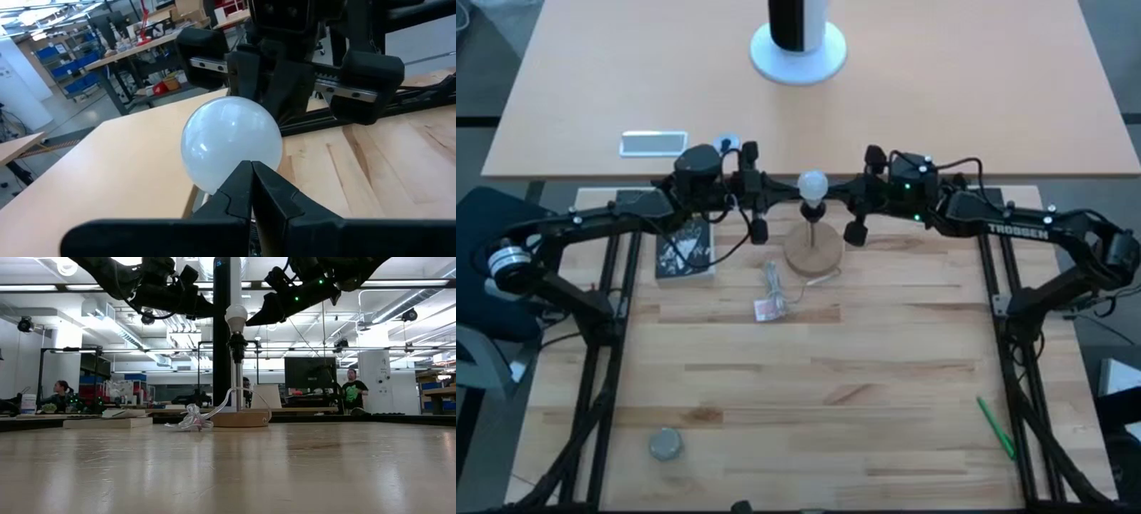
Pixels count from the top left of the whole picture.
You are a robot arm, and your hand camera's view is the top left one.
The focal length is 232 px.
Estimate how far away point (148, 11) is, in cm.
225.8
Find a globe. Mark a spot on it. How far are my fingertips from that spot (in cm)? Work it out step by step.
Where the fingertips would meet: at (251, 170), depth ≈ 11.0 cm
Globe: at (228, 143), depth ≈ 12.8 cm
Forward = object depth - fingertip depth = 12.8 - 11.0 = 1.8 cm
Right of the fingertips ≈ -1.1 cm
Down from the fingertips ≈ -1.2 cm
Straight-line distance = sqrt(forward^2 + right^2 + down^2) = sqrt(1.8^2 + (-1.1)^2 + (-1.2)^2) = 2.4 cm
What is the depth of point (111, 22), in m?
2.36
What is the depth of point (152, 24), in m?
2.16
